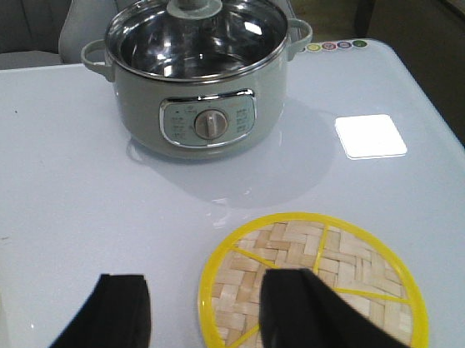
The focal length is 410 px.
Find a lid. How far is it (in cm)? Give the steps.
Position in the image: (158, 39)
Edges: (106, 40), (286, 40)
Apparent span = 286 - 106 = 180 px
True span ~ 22.8 cm
Depth = focal length * true span / apparent span = 410 * 22.8 / 180 = 51.9 cm
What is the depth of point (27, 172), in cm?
58.4
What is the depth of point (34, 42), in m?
1.404
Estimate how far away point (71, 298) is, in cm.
44.8
